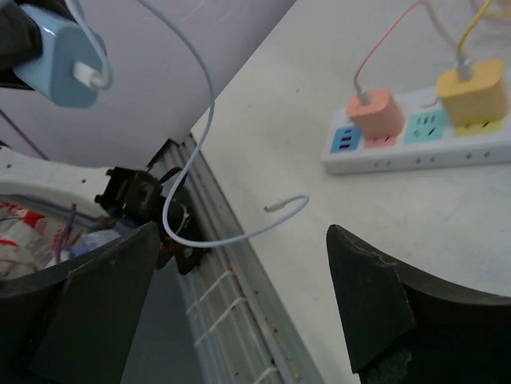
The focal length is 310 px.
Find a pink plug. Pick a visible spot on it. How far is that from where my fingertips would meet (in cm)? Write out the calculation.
Where the fingertips would meet: pixel (242, 231), depth ≈ 14.9 cm
Pink plug: pixel (372, 111), depth ≈ 29.2 cm
Forward = object depth − fingertip depth = 29.2 − 14.9 = 14.3 cm
Right of the fingertips ≈ 11.6 cm
Down from the fingertips ≈ -9.6 cm
Total distance = √(forward² + right² + down²) = √(14.3² + 11.6² + (-9.6)²) = 20.8 cm
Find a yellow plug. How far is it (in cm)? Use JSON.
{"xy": [471, 90], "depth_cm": 23.3}
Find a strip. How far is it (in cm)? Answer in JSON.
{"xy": [415, 148], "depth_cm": 29.1}
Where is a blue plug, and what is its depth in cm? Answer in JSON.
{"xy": [57, 58], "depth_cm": 15.6}
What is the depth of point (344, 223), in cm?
34.2
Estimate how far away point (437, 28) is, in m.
0.378
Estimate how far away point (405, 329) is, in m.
0.073
